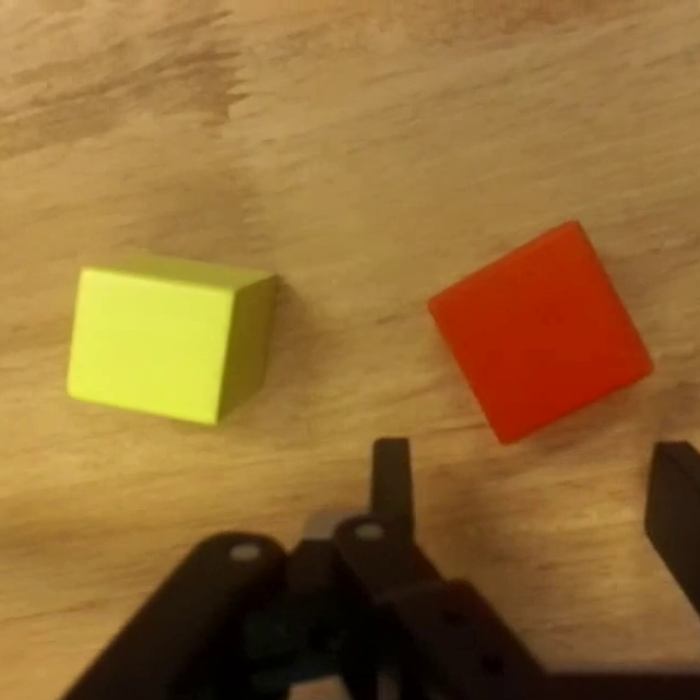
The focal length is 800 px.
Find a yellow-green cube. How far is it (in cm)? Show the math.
Location: (175, 315)
Endpoints: (74, 323), (266, 352)
Size in the image = sqrt((266 - 74)^2 + (352 - 323)^2) = 194 px
True size: about 4.1 cm
Distance from the camera = focal length * true size / size in the image = 800 * 4.1 / 194 = 16.9 cm
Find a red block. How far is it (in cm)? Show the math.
Location: (534, 323)
Endpoints: (464, 374), (616, 293)
Size in the image = sqrt((616 - 464)^2 + (374 - 293)^2) = 172 px
True size: about 3.2 cm
Distance from the camera = focal length * true size / size in the image = 800 * 3.2 / 172 = 14.9 cm
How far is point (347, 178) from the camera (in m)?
0.18
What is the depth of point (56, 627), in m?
0.21
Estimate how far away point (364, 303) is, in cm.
18.6
